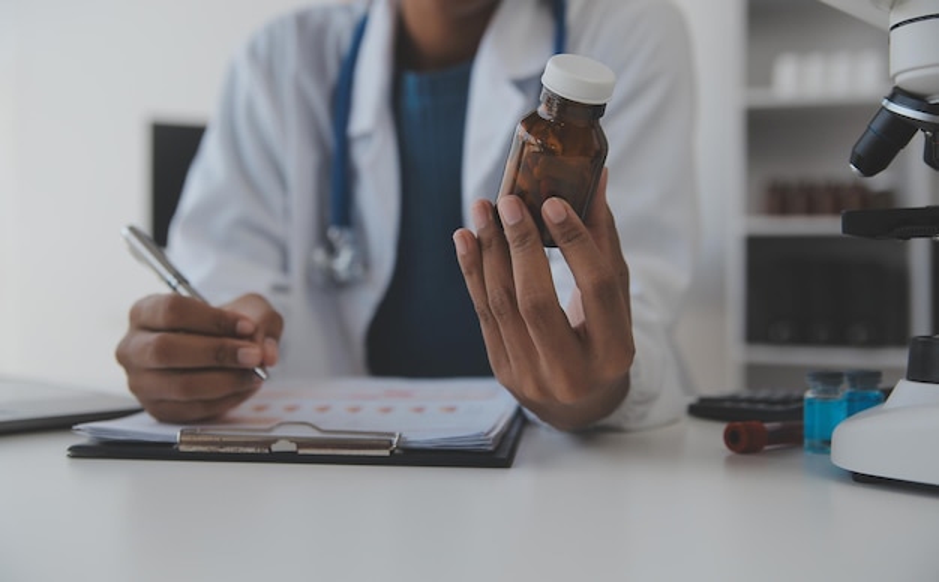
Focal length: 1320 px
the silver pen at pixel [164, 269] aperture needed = 1.0 cm
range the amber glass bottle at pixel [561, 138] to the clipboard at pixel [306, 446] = 20.3 cm
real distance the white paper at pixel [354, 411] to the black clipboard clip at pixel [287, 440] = 8.5 cm
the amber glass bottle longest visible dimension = 8.4 cm
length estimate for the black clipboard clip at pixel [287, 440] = 11.1 cm
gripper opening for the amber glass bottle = 4.1 cm
